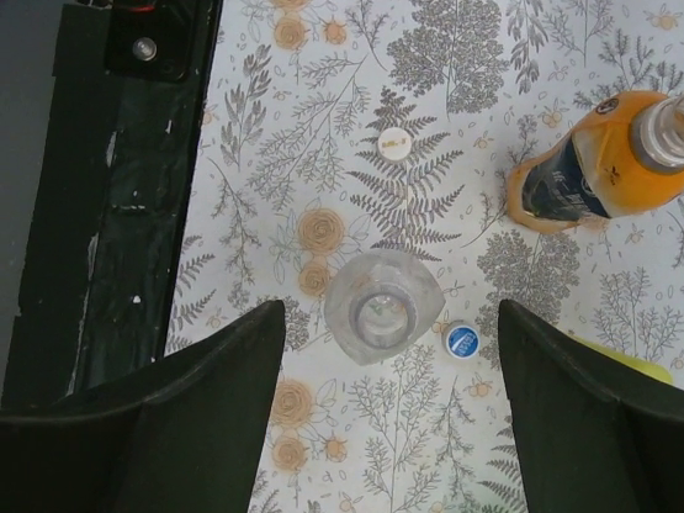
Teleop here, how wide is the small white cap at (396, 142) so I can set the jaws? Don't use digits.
Twenty-nine millimetres

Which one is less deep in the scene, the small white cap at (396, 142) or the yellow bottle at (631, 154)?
The yellow bottle

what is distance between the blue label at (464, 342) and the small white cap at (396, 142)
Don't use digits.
One hundred seventy-six millimetres

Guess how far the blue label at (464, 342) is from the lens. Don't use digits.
Three hundred ninety-nine millimetres

